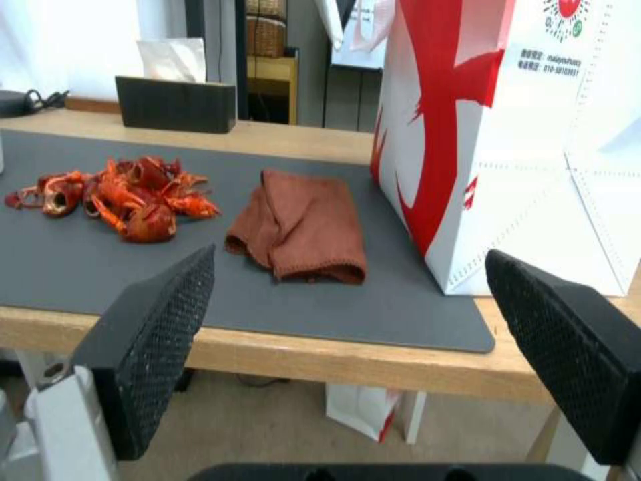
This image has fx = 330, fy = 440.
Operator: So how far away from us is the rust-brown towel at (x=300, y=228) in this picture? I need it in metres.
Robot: 0.335
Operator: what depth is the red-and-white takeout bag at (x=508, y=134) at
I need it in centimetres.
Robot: 25.1
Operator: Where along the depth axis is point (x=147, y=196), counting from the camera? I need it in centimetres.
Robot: 35.1
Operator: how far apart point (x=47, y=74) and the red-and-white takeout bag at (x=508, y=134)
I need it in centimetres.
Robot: 108.8
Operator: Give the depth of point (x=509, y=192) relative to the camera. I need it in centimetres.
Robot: 26.6
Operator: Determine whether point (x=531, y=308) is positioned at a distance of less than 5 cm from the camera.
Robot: no
